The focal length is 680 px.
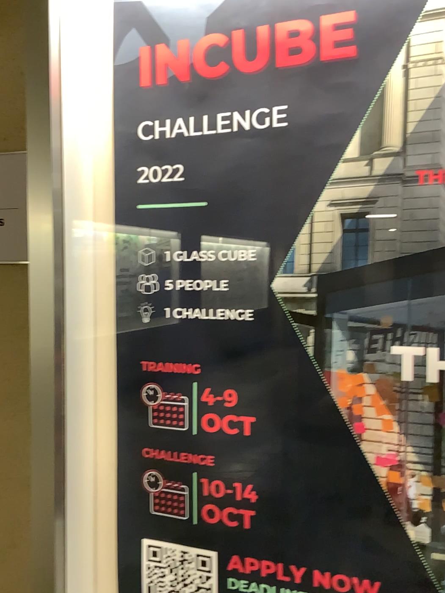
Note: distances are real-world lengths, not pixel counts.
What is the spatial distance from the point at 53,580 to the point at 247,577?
32cm

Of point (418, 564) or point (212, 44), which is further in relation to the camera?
point (212, 44)

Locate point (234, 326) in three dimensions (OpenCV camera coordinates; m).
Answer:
(0.02, 0.05, 1.10)

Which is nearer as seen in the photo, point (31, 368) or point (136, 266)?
point (31, 368)

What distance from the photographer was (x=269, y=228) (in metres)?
1.07

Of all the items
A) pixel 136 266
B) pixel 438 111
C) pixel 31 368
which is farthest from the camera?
pixel 136 266

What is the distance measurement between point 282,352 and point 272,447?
0.15m

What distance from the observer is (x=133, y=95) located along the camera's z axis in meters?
1.15

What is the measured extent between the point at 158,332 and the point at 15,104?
1.71ft

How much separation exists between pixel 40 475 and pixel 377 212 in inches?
26.7

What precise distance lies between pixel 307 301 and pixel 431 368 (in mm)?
203

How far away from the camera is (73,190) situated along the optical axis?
116 centimetres

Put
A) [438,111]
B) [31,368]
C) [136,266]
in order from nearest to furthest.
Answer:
1. [438,111]
2. [31,368]
3. [136,266]

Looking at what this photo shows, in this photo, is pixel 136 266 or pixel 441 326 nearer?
pixel 441 326

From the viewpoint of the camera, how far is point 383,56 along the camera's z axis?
99 centimetres

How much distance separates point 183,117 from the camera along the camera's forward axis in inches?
44.0

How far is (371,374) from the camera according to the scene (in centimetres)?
101

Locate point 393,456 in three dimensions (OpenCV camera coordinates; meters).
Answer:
(0.25, 0.24, 1.01)

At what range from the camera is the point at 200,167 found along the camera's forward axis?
3.65 feet

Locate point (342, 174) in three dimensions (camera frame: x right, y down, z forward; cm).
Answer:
(18, -18, 101)

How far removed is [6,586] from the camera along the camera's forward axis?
133 centimetres

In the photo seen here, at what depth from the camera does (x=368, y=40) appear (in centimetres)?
99

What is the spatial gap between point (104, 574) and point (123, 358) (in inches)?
15.9
